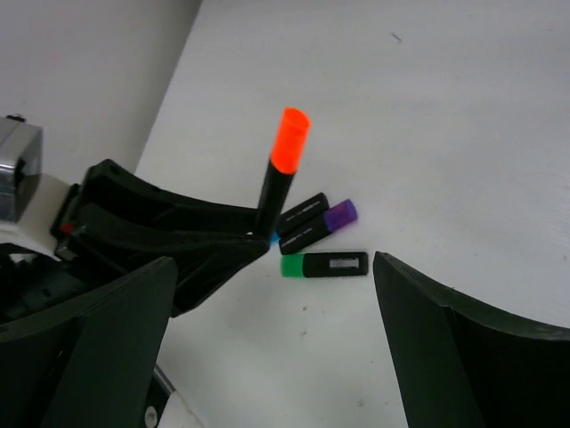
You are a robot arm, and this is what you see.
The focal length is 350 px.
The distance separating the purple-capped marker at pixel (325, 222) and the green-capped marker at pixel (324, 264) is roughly 2 in.
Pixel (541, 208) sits 11 in from the camera.
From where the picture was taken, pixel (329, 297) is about 15 in away.
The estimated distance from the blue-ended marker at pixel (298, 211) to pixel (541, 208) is 9 in.
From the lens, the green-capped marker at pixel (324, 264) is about 15 in away.
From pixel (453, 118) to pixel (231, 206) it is 9 in.
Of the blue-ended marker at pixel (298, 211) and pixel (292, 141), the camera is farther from the blue-ended marker at pixel (298, 211).
